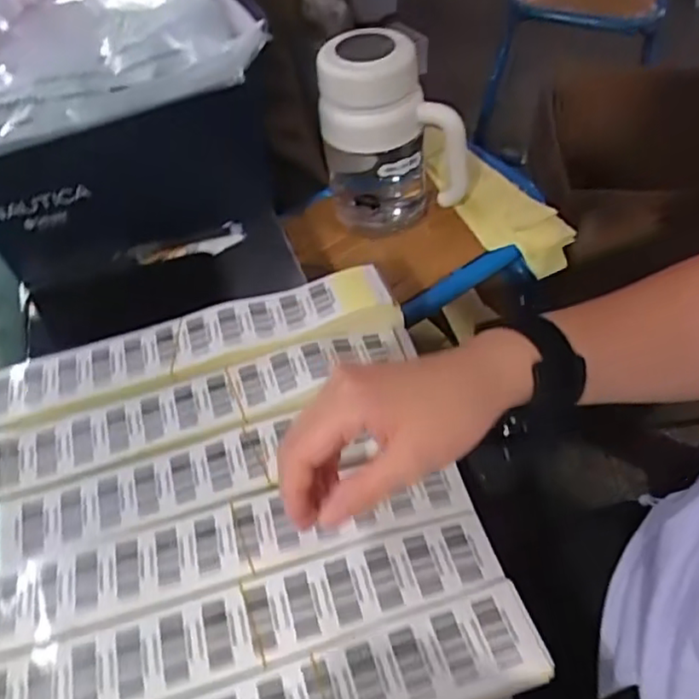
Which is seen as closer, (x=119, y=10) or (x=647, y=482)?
(x=647, y=482)

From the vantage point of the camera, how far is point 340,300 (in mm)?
505

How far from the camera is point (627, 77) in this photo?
1.20 meters

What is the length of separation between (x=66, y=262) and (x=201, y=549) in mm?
304

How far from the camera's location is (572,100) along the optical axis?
3.803ft

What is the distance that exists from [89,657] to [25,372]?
0.22m

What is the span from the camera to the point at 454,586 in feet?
1.25

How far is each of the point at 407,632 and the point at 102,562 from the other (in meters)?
0.20

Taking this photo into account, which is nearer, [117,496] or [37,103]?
[117,496]

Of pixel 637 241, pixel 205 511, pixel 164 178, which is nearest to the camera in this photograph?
pixel 205 511

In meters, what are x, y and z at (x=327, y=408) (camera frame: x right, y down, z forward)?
(-0.011, 0.031, 0.333)

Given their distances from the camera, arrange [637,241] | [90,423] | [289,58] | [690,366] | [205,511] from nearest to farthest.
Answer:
[690,366] → [205,511] → [90,423] → [637,241] → [289,58]

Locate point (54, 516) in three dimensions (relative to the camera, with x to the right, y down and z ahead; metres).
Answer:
(-0.198, 0.112, 0.436)

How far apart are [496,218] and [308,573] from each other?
40.6 centimetres

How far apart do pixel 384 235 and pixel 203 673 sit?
0.46m

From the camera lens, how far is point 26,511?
439 millimetres

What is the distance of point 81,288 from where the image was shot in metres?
0.59

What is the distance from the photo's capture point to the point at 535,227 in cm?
63.2

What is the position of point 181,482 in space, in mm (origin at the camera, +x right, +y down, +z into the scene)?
(-116, 92, 447)

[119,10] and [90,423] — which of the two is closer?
[90,423]

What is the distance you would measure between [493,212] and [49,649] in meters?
0.52

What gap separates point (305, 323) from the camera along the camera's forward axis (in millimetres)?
510

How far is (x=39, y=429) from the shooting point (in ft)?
1.56
